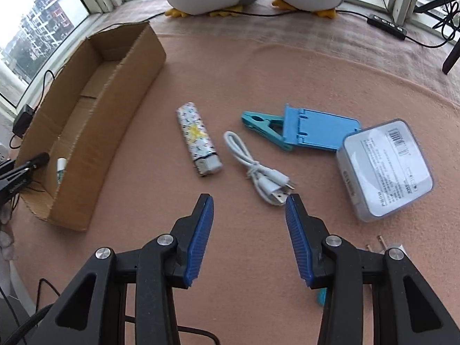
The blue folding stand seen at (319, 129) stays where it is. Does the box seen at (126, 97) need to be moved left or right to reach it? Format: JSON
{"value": "right"}
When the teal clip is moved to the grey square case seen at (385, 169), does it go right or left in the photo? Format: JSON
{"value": "right"}
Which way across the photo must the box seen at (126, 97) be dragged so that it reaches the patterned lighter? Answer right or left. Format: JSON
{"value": "right"}
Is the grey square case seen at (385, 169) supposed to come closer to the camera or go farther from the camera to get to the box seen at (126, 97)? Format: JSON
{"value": "farther"}
